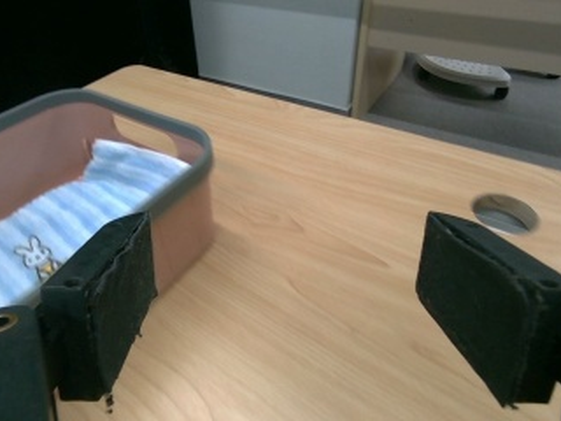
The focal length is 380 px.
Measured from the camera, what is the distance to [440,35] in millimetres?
1206

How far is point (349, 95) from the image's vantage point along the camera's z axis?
1.447 meters

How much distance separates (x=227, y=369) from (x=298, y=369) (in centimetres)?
4.4

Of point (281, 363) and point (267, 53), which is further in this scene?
point (267, 53)

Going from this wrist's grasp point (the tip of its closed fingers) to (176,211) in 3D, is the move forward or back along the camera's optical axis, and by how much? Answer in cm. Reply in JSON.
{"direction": "forward", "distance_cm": 13.0}

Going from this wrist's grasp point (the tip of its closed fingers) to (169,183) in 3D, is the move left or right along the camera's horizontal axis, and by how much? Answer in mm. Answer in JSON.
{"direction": "left", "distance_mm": 68}

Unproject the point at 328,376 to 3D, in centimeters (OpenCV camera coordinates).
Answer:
(2.8, 9.9, 22.9)

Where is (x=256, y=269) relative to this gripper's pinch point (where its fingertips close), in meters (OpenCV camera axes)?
(-0.019, 0.038, 0.176)

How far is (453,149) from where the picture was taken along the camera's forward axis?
0.399 meters

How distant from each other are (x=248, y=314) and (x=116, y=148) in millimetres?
183

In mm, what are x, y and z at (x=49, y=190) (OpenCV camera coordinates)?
(-221, -19, 349)

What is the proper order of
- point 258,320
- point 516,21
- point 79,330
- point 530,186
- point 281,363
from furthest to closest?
point 516,21 > point 530,186 > point 258,320 > point 281,363 > point 79,330

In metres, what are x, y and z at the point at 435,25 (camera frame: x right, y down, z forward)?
(0.472, -0.566, 1.195)

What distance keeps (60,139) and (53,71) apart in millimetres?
1225

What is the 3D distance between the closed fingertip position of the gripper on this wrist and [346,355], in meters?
0.156

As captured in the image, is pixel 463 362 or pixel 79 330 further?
pixel 463 362

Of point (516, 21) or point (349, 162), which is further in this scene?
point (516, 21)

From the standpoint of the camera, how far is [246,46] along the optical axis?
1481 mm

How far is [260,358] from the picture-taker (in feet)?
0.780

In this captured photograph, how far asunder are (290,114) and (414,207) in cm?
19.7

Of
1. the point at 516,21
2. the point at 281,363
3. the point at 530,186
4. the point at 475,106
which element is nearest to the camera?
the point at 281,363

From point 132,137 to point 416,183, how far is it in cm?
26.7

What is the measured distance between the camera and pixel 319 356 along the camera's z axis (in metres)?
0.238

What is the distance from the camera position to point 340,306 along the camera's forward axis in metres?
0.265

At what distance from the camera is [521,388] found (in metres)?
0.069

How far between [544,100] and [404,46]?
764mm

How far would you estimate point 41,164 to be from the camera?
0.335m
